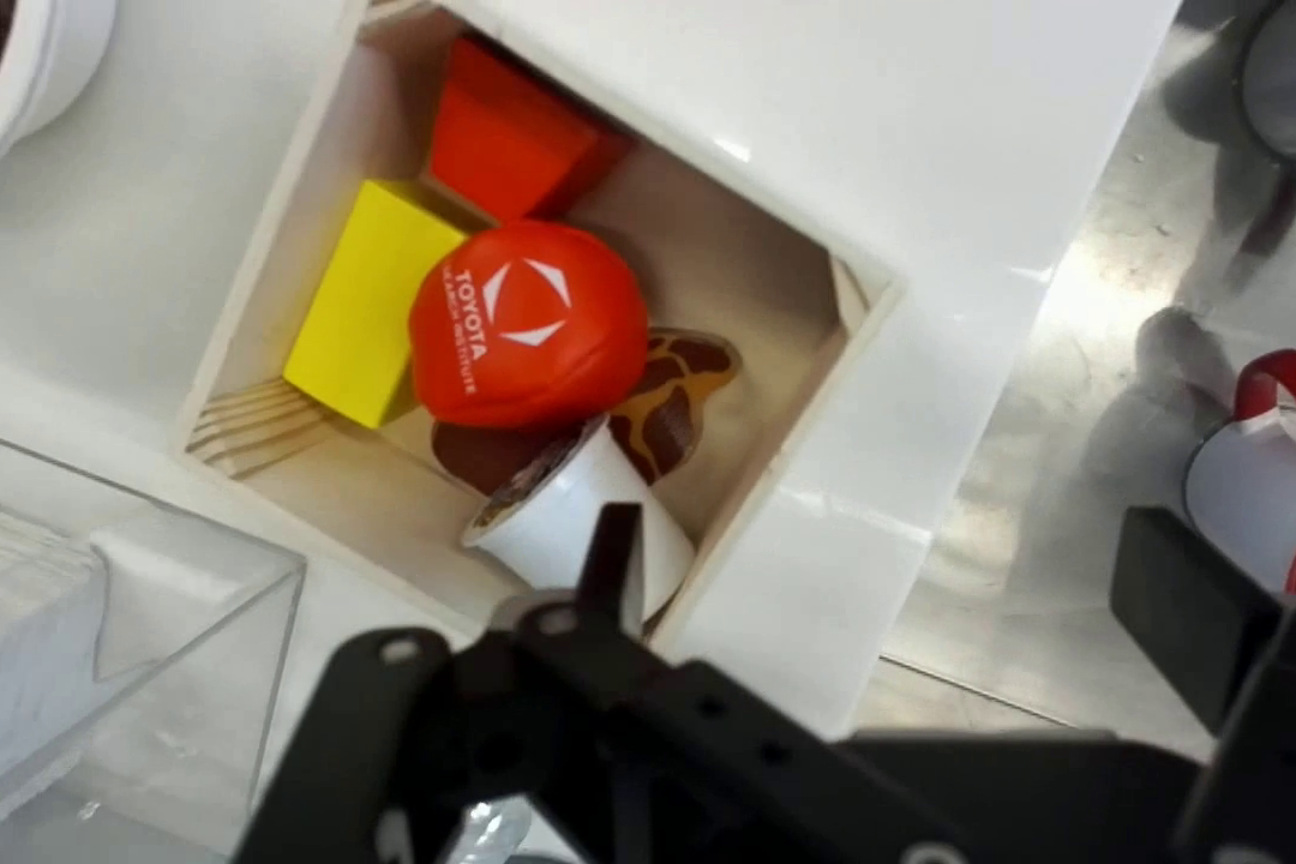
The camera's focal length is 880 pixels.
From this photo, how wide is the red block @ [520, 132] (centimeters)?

4.4

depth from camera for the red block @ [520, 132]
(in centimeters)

23.4

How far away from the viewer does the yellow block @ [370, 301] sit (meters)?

0.245

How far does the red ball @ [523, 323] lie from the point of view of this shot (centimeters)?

21.9

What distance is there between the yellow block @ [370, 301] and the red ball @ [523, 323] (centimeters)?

5.6

